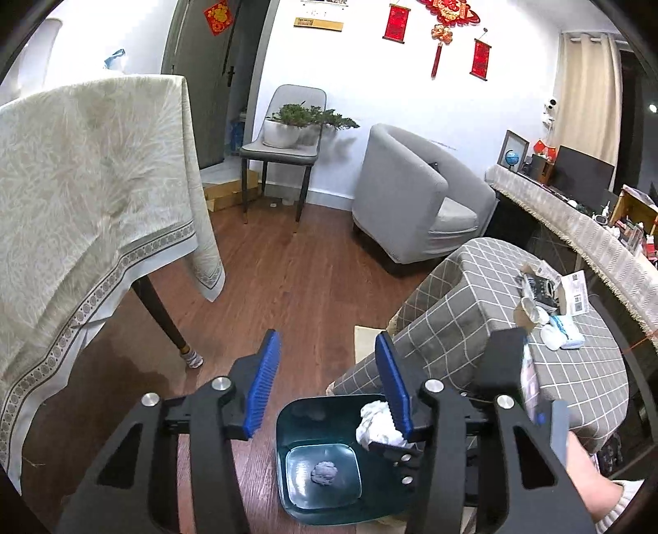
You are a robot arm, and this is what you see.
Input: what is distance of point (515, 372) to the camera
Reply in plain English.
Output: About 99 mm from the camera.
Input: Compared with point (338, 75), is point (420, 216) closer to the camera?
Output: yep
Input: Which is the closer of the two, point (343, 93) or point (225, 173)? Reply in plain English.
Output: Point (343, 93) is closer.
Input: distance from camera to point (508, 439)? Reply in plain English.
Output: Roughly 49 mm from the viewpoint.
Input: Estimate how far point (420, 216) lies from point (225, 173) in the physical scene. Reply in plain English.
Output: Around 1857 mm.
